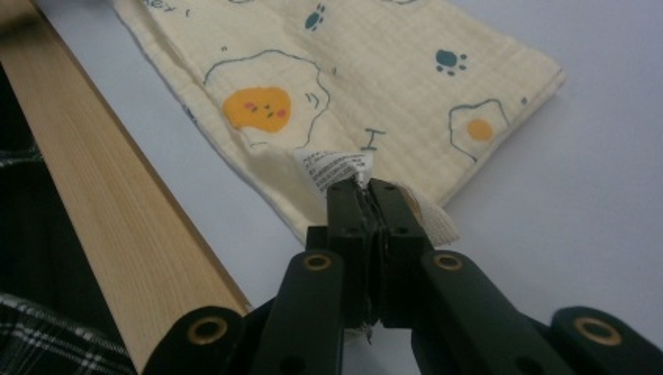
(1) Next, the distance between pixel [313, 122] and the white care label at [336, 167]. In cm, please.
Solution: 5.7 cm
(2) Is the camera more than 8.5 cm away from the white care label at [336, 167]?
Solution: yes
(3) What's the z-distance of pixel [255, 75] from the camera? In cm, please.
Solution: 20.0 cm
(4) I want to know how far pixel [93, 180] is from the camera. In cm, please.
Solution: 19.4 cm
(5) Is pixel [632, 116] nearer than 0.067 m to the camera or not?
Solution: no
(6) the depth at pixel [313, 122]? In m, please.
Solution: 0.179 m
